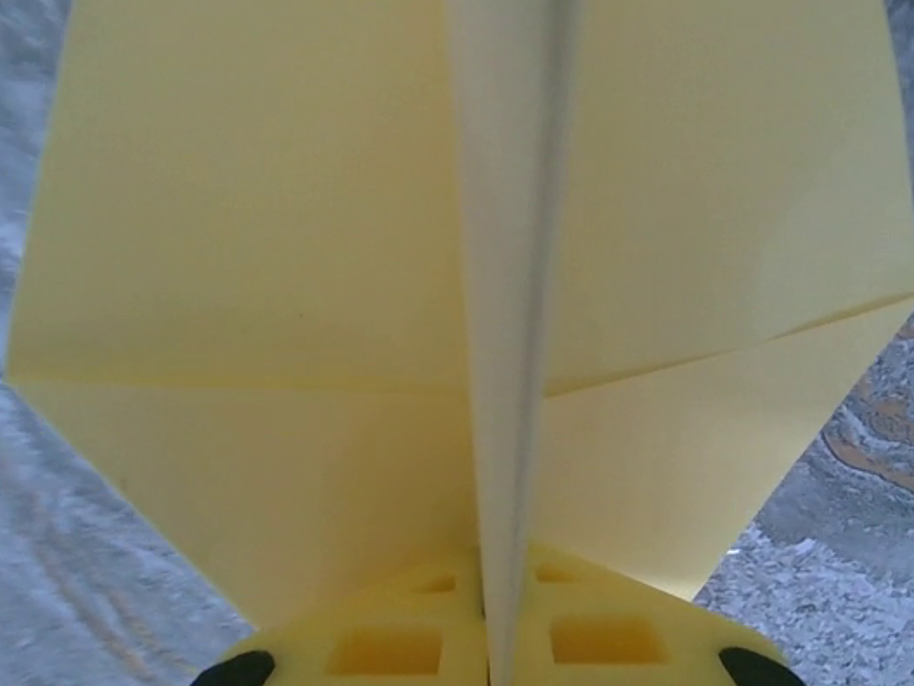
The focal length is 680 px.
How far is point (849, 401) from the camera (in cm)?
10.5
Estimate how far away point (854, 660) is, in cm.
12.1
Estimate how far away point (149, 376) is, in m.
0.09
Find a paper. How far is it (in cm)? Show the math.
Pixel: (288, 302)
Endpoints: (16, 309), (909, 309)
Span in the image = 909 - 16 = 893 px
Actual span ≈ 12.9 cm
Distance from the camera = focal length * actual span / span in the image = 680 * 12.9 / 893 = 9.8 cm
